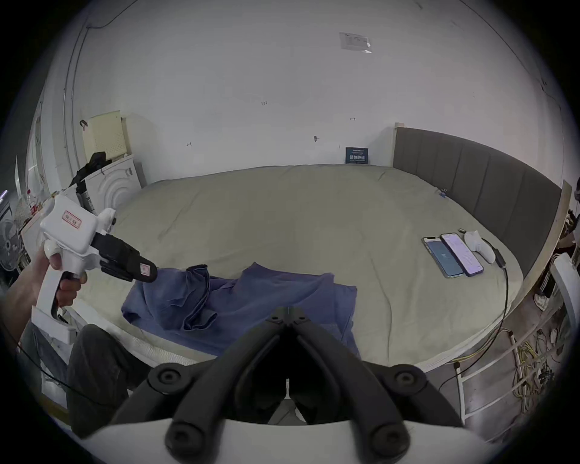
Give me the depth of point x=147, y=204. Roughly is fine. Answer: I'd estimate 73 cm.
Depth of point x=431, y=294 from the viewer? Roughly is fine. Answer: Close to 25 cm.
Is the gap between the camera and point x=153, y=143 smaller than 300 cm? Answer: yes
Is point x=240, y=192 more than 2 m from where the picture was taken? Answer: no
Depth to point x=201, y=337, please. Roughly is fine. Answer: 19 cm.
